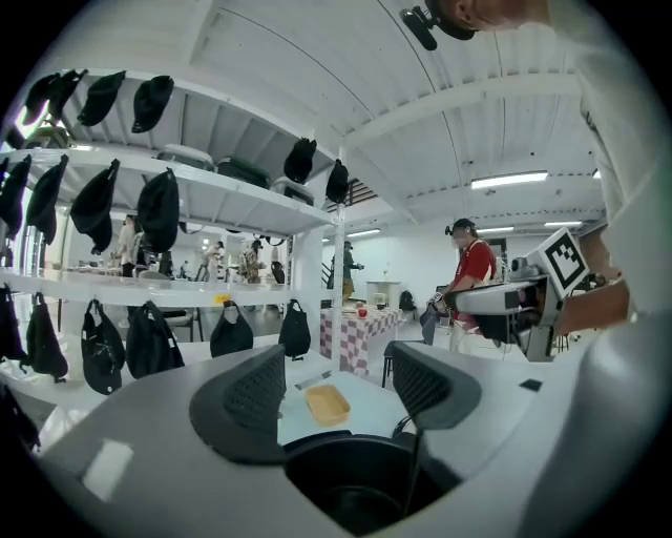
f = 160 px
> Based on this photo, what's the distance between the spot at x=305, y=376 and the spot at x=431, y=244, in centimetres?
Approx. 418.1 cm.
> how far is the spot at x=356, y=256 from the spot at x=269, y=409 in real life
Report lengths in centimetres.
Approx. 502.5 cm.
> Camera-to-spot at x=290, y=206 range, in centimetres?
Approx. 68.0 cm.
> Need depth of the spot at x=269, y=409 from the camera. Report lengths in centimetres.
Approx. 6.4 cm.
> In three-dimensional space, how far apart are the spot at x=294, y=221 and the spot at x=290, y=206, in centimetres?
Approx. 22.2 cm.
